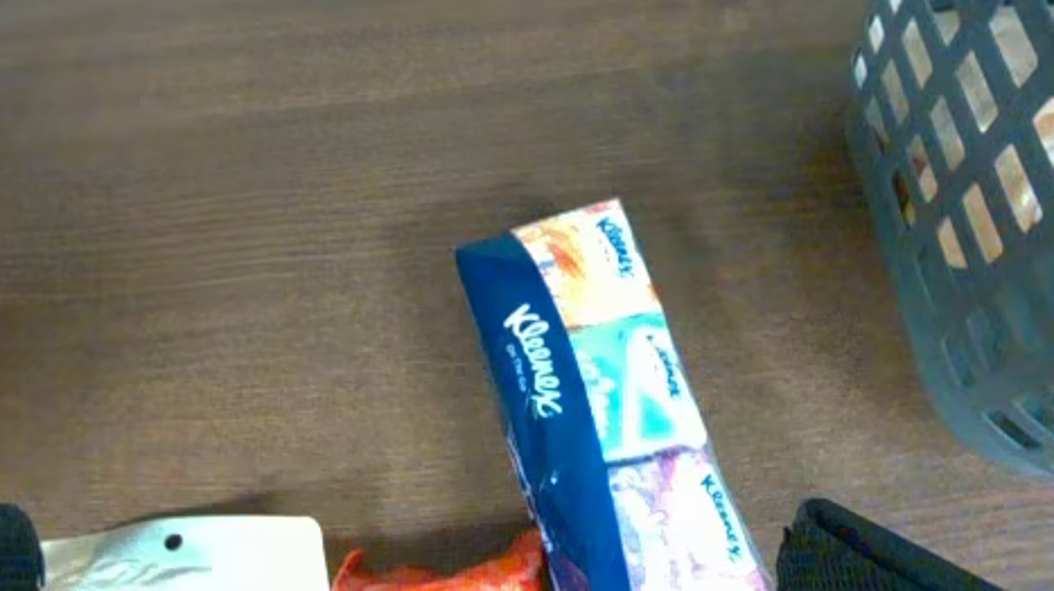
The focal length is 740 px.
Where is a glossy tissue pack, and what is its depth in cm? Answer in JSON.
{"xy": [662, 585], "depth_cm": 24.1}
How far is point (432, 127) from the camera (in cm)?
40.1
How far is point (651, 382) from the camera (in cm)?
26.6
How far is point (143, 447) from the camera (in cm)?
34.7
